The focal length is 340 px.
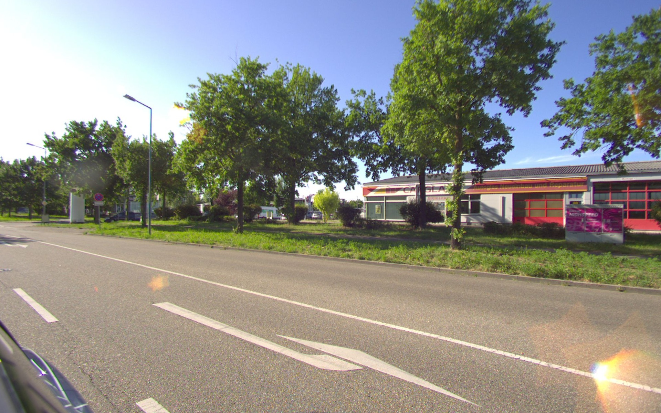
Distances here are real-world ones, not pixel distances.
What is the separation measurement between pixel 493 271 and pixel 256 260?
739cm

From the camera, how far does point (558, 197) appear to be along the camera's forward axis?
26.6 meters

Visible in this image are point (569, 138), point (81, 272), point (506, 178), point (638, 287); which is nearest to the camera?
point (638, 287)

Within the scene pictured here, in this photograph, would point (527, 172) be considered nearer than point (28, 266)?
No

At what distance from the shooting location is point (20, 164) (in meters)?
57.8

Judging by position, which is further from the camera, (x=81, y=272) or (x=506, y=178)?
(x=506, y=178)

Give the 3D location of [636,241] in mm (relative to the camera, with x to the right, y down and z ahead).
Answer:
(13251, 1481, 14620)

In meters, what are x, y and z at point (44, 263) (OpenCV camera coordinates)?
(-8.58, 1.71, 10.48)

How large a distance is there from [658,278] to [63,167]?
1584 inches

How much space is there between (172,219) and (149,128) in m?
23.8

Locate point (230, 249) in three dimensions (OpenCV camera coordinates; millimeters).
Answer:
(-4304, 1946, 15628)

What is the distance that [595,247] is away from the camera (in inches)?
553

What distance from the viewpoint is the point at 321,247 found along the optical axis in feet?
47.3

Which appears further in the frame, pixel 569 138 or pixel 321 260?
pixel 569 138

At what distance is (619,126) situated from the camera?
13.8 meters

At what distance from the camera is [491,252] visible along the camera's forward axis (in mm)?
11598

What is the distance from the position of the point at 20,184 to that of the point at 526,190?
2945 inches

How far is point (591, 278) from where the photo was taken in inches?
320

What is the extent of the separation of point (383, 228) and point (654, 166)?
1945 centimetres

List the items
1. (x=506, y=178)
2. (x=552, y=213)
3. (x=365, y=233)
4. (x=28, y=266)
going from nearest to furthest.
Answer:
1. (x=28, y=266)
2. (x=365, y=233)
3. (x=552, y=213)
4. (x=506, y=178)

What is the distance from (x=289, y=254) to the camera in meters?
13.5

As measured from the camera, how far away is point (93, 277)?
8.17 metres

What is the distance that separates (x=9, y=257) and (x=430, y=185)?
1169 inches
